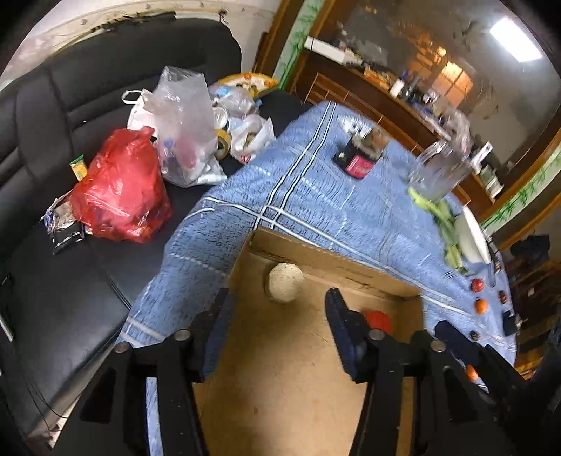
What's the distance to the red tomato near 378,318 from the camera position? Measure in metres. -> about 0.184 m
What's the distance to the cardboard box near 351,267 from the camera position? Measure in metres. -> about 0.187 m
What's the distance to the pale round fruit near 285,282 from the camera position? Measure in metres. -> about 0.163 m
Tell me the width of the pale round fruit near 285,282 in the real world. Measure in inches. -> about 1.1 in
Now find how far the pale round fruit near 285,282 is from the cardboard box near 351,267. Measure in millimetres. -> about 66 mm
